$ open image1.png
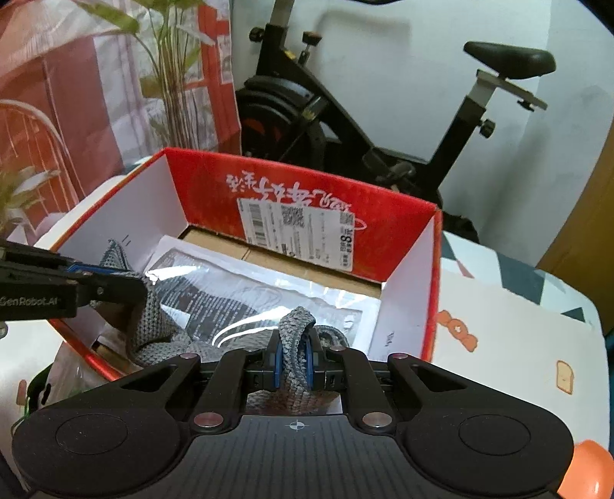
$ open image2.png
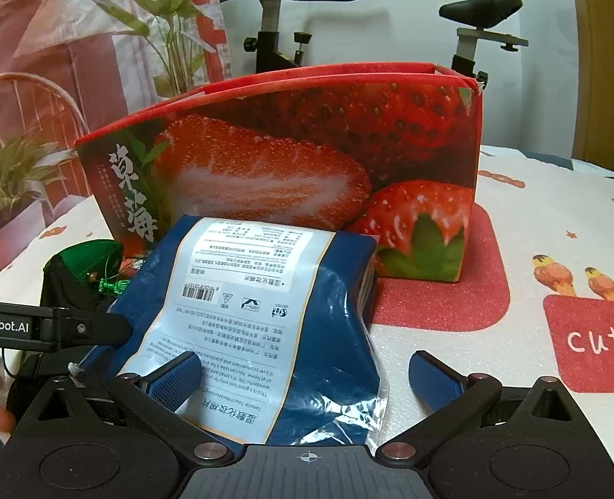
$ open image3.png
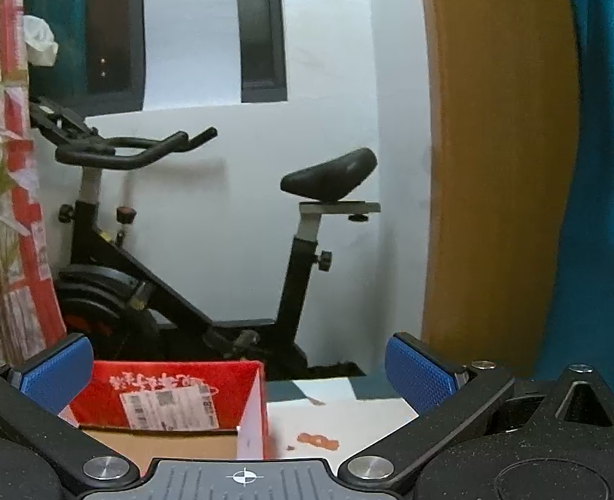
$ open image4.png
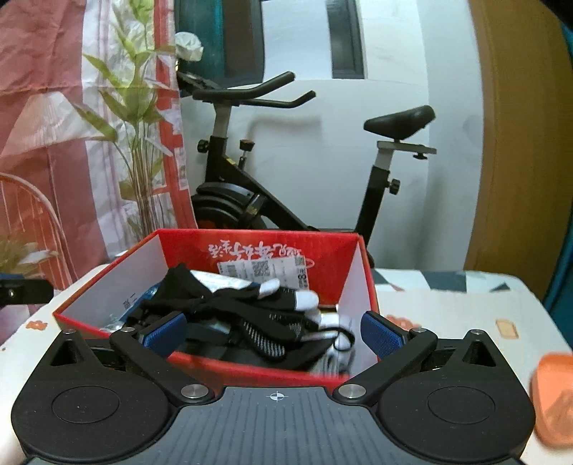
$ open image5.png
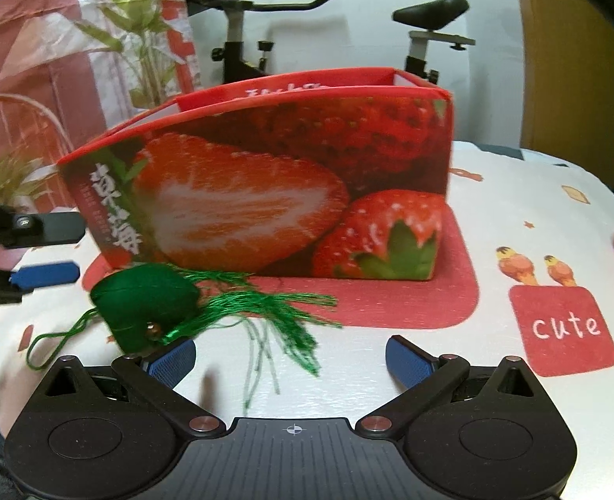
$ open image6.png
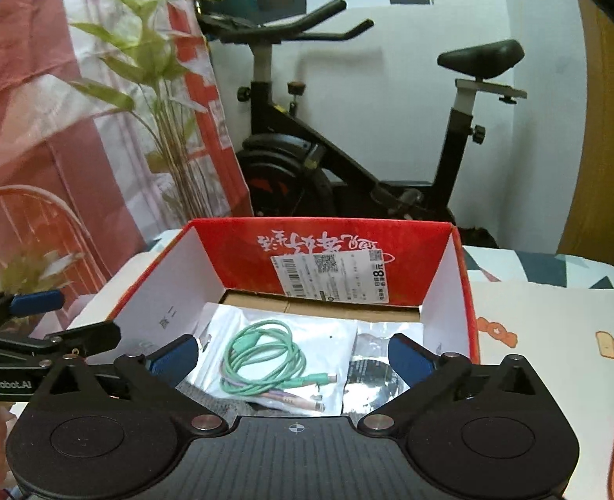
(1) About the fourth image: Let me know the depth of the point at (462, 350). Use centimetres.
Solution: 7.1 cm.
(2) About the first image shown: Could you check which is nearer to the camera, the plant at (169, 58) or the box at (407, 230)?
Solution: The box is nearer the lens.
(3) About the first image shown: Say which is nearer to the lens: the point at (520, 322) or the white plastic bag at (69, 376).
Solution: The white plastic bag at (69, 376), by the look of it.
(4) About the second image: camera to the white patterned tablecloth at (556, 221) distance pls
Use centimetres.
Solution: Depth: 23.9 cm.
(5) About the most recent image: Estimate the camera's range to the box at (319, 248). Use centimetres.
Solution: I'd estimate 31.7 cm.
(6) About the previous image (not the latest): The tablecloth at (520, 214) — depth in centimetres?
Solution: The depth is 24.7 cm.
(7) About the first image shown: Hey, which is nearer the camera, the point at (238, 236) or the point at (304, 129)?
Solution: That would be the point at (238, 236).
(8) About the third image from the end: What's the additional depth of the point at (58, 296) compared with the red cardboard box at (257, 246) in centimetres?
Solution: Depth difference is 7.3 cm.
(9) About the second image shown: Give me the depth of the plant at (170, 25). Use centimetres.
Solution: Close to 58.8 cm.
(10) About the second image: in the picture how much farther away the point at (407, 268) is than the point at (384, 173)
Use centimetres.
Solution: By about 3.1 cm.
